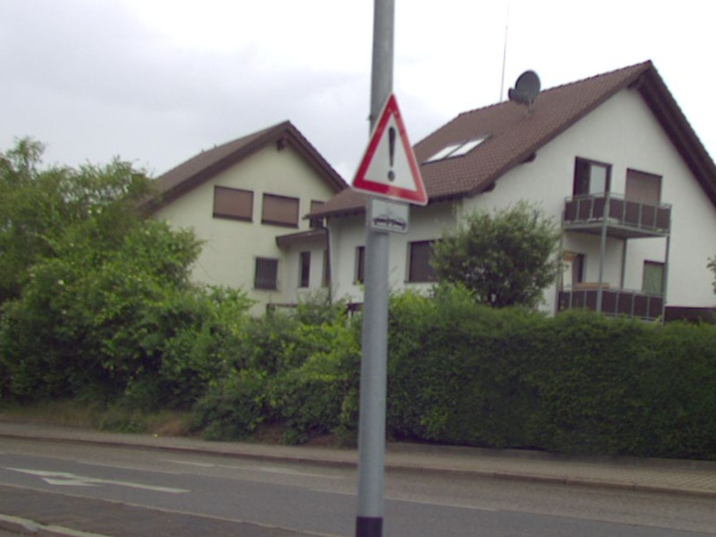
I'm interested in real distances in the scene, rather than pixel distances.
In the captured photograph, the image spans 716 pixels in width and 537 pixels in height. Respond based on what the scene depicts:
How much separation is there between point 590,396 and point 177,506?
786 centimetres

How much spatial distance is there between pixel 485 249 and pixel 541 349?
5.55 metres

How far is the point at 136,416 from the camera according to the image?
77.9 feet

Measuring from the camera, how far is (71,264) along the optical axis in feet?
87.2

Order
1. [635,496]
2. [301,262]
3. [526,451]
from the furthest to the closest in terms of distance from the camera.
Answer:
1. [301,262]
2. [526,451]
3. [635,496]

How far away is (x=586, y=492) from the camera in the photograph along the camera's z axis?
12.1 metres

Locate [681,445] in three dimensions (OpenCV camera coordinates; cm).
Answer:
(517, 275, 1389)

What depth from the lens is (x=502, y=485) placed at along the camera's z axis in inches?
520

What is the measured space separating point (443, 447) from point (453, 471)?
2.51 m

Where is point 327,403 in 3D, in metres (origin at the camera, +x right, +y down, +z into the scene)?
(-0.66, 2.81, 18.66)

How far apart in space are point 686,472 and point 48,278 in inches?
729

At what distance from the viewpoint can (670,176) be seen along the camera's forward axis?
106ft

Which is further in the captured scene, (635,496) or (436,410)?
(436,410)

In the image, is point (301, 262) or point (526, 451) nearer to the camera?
point (526, 451)

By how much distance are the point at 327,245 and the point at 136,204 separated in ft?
25.5

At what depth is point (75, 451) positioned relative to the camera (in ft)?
65.7

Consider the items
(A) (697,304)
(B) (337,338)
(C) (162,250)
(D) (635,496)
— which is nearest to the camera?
(D) (635,496)

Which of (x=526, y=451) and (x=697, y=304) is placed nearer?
(x=526, y=451)

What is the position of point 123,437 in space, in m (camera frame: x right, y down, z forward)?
(-6.17, 4.33, 22.79)

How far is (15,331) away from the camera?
27248mm

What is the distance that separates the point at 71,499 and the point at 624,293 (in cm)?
2198

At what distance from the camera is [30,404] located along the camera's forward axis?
2946 cm

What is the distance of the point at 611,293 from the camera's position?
2781cm
